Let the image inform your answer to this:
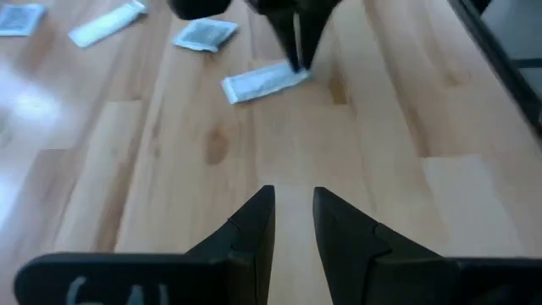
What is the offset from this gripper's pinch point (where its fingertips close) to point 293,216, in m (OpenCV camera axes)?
(0.004, 0.023, 0.080)

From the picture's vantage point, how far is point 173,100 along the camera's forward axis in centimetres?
25.3

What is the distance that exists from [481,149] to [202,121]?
225 mm

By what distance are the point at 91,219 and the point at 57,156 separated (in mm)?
74

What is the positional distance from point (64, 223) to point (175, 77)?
0.155 m

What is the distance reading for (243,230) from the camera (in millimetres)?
68

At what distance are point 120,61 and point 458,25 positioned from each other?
36.1cm

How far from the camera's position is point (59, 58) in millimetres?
295

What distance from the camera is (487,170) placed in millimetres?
199

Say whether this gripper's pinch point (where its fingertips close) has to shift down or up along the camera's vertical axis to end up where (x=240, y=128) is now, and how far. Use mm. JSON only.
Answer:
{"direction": "up", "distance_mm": 42}

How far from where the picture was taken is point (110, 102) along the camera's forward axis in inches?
10.10

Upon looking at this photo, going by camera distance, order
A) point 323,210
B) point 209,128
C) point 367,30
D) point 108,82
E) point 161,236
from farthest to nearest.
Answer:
point 367,30 > point 108,82 > point 209,128 > point 161,236 > point 323,210

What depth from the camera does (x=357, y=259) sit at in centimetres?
6.6

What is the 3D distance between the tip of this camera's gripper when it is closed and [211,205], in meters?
0.105

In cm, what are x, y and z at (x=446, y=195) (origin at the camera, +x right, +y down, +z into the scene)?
(12.2, 2.8, 19.1)

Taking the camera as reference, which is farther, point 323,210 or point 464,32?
point 464,32

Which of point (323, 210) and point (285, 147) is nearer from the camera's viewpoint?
point (323, 210)

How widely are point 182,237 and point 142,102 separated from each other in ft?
0.453

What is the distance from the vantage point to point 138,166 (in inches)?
8.57

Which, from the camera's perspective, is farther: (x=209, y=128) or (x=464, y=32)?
(x=464, y=32)

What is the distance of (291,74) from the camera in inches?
10.33

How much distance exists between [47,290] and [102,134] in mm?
237

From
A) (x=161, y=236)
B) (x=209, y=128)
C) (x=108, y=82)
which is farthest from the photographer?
(x=108, y=82)

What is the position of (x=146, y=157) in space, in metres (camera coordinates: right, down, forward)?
(-0.103, 0.002, 0.222)

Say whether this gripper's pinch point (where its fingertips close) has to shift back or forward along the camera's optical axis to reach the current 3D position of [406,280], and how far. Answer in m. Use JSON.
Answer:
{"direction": "back", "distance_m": 0.062}

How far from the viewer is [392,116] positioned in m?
0.230

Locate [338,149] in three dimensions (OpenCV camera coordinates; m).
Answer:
(0.051, -0.004, 0.216)
